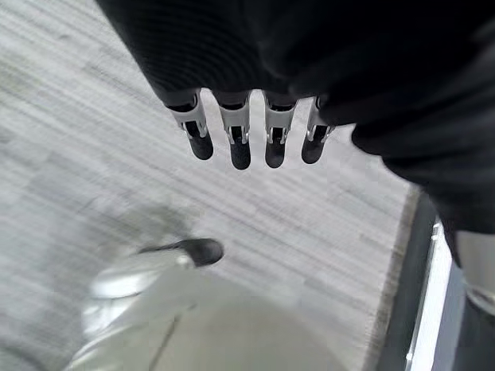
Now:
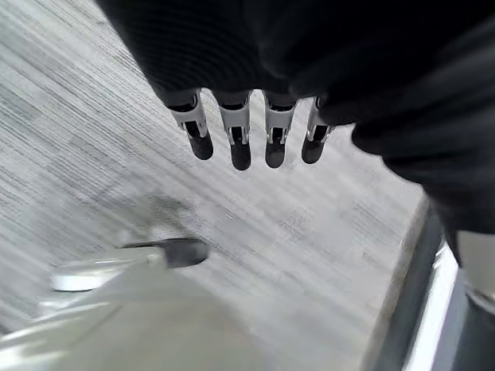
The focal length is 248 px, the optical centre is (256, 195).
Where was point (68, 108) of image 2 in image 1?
[41, 126]
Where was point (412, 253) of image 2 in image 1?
[410, 229]
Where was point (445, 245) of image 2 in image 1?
hidden
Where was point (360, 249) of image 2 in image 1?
[356, 232]
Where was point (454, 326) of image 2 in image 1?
[457, 298]
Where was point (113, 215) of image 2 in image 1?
[100, 228]
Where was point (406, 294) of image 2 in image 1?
[407, 271]
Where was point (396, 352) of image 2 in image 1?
[403, 330]
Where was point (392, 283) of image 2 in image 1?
[392, 261]
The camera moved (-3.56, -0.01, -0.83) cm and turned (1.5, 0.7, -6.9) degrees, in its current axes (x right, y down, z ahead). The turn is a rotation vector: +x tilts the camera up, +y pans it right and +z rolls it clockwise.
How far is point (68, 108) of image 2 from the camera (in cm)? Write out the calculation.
Same point in image 1: (41, 126)
Lens distortion: small
With the camera's turn undone = (41, 126) rotated by (-1.5, -0.7, 6.9) degrees = (47, 107)
Parallax in x = 47 - 68 = -21 px
Pixels from centre = 47 - 256 = -209 px
Depth = (focal length * move right - pixels from centre * move ahead) / parallax = (248 * (-3.56) - (-209) * (-0.83)) / (-21) = (-882.88 - 173.47) / (-21) = -1056.35 / (-21) = 50.3 cm
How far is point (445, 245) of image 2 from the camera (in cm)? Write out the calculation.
Same point in image 1: hidden, so can't triangulate
Estimated depth ≈ 61.1 cm
